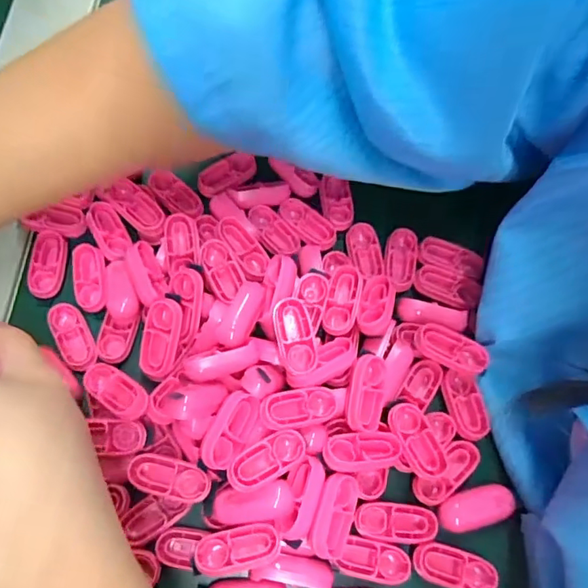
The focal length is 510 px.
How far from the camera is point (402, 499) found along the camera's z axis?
0.734 ft

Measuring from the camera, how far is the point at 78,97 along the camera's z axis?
0.20 meters

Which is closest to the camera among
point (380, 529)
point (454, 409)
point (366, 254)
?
point (380, 529)

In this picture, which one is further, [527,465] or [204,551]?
[527,465]

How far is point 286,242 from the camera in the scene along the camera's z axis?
0.878 feet

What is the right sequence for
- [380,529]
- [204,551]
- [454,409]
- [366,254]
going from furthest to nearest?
[366,254], [454,409], [380,529], [204,551]

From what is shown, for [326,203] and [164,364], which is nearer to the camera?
[164,364]

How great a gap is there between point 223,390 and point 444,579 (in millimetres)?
122

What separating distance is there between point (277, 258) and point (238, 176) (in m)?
0.06

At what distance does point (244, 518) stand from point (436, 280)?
0.494 ft

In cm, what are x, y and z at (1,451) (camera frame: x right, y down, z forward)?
(-9.0, 4.9, 14.6)

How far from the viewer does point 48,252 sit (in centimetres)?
24.8

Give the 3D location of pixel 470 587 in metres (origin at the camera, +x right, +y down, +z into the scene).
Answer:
(0.073, 0.122, 0.205)

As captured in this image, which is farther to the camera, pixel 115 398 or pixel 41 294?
pixel 41 294

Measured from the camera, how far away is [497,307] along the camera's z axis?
240mm

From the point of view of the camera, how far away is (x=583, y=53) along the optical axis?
19.3 centimetres

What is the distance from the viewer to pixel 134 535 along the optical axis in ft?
0.65

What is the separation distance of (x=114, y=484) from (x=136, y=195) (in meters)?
0.14

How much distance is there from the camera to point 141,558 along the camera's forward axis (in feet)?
0.64

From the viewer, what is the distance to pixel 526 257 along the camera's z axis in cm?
22.9

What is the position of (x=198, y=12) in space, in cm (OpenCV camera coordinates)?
(-3.5, -10.0, 19.5)

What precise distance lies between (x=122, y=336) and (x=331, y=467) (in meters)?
0.11

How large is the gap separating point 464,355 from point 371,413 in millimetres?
55
